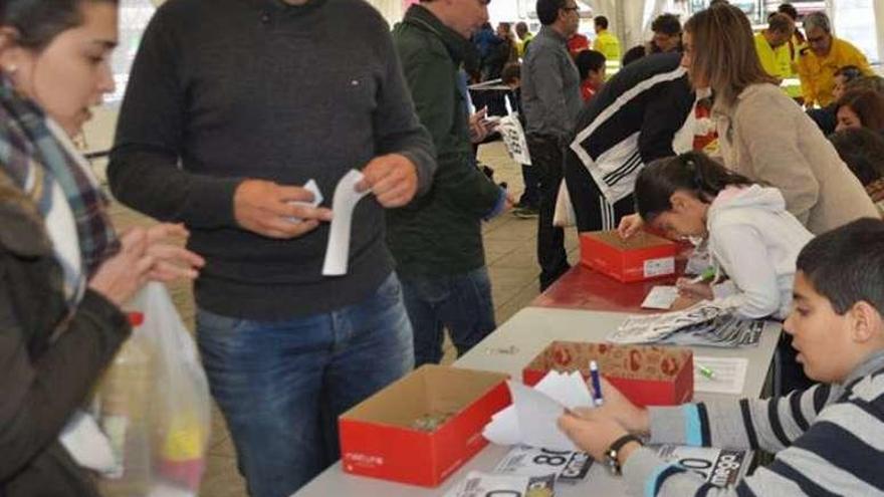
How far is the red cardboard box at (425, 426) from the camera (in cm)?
170.7
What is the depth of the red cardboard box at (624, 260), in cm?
299.2
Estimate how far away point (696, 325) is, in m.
2.357
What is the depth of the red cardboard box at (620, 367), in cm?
193.9
